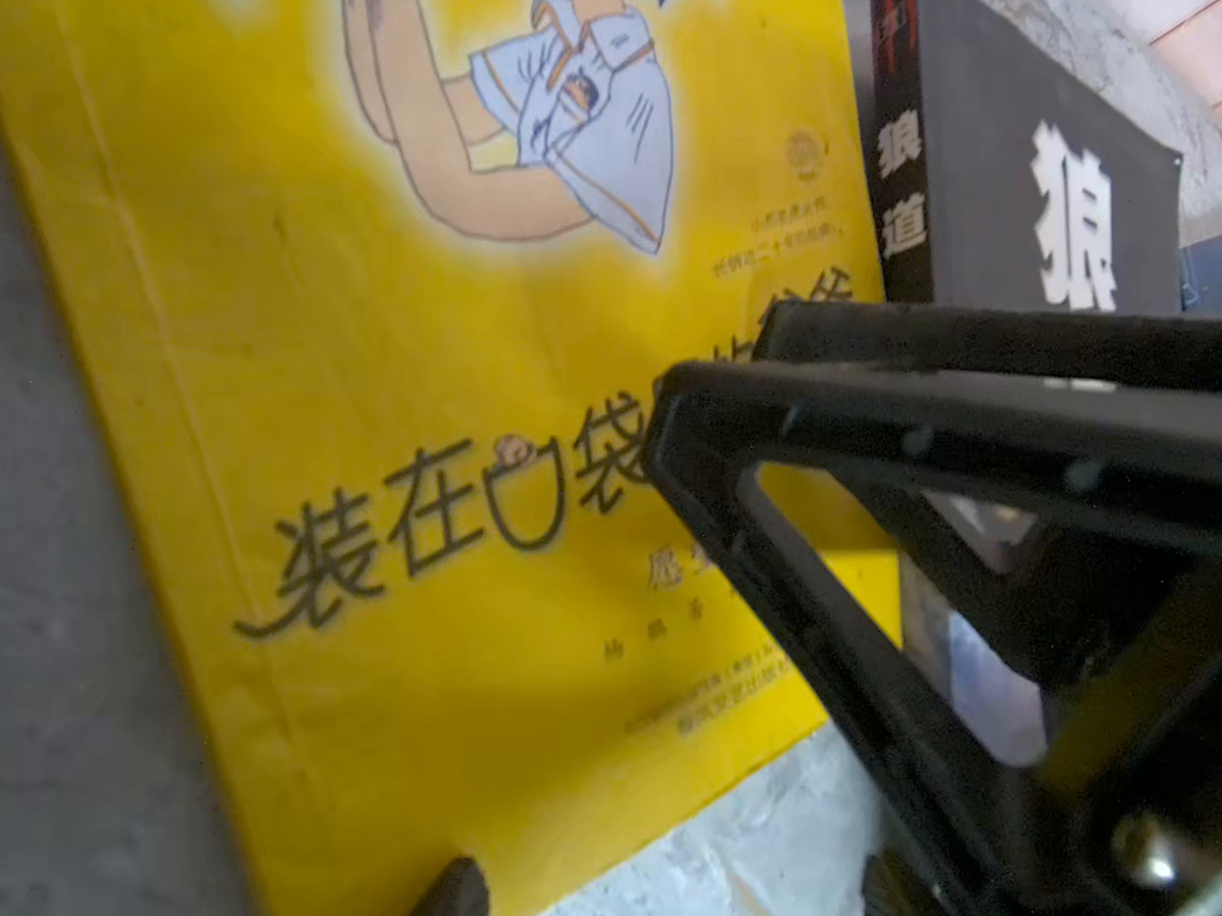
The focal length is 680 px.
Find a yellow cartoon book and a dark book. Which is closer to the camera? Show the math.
Yellow cartoon book: at (432, 145), depth ≈ 10.5 cm
Dark book: at (1023, 191), depth ≈ 17.5 cm
Comparison: 10.5 < 17.5
Closer to the camera: yellow cartoon book
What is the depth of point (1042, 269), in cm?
17.7
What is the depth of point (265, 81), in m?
0.09
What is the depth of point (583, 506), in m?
0.12
